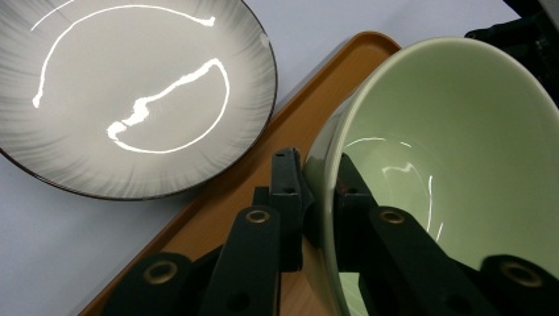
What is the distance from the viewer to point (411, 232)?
0.065 m

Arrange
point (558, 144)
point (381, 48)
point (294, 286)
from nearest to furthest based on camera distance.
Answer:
1. point (558, 144)
2. point (294, 286)
3. point (381, 48)

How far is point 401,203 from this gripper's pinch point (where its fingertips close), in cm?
10.3

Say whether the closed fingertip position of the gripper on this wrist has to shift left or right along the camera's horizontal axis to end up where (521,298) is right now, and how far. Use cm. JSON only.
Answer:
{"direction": "right", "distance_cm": 3.5}

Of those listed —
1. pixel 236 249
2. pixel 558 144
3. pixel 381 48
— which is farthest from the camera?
pixel 381 48

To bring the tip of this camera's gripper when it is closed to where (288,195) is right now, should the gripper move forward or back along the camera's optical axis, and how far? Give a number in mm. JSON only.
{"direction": "back", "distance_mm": 33}

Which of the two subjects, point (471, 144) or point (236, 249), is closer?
point (236, 249)

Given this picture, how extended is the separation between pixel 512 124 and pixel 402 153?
0.193ft

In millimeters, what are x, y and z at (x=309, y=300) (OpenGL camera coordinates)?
(25, -119, -238)

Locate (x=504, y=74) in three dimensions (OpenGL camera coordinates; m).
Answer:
(0.105, 0.039, -0.133)

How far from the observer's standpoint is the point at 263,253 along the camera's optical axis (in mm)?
60

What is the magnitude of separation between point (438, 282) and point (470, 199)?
6.25 inches

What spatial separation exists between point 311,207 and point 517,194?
15.3cm

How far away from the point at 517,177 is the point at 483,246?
1.83 inches

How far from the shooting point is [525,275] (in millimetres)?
58

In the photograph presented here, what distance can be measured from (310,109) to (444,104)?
0.449 feet

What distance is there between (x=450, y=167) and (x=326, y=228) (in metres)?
0.143

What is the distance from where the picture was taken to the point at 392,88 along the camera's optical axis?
0.156 meters

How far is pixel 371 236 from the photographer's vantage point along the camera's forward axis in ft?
0.227

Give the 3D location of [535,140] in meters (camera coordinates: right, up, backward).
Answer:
(0.137, 0.010, -0.151)

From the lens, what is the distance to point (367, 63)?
32.0 centimetres

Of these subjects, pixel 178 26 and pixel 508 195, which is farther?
pixel 178 26

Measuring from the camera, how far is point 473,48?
119mm

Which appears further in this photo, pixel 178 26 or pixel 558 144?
pixel 178 26

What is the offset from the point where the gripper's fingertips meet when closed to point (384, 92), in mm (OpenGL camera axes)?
(48, 44, -44)

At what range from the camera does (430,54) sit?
0.402 feet

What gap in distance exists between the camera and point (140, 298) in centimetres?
5.2
